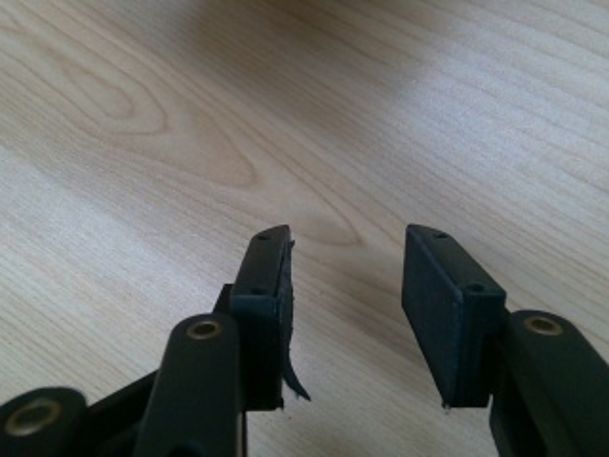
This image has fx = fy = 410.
Tell me the distance from the viewpoint to pixel [0, 252]. (in m) Digits only.
0.144
how far between pixel [0, 252] and pixel [177, 143]
(in m) Digits only.
0.072
Distance from pixel [366, 376] to pixel [113, 416], in m? Digits only.
0.084
camera to pixel [177, 143] distance pls
(in m) Digits only.
0.141
Checking: how far is pixel [50, 301] from my camera right now, in m? Digits only.
0.141
What depth would a depth sensor at the camera report for pixel [581, 237], in m? Digits only.
0.127
How far does the camera sit from pixel [366, 376], in m? Digits only.
0.129
Find the depth of pixel [113, 416]. (in m) Digits only.
0.064
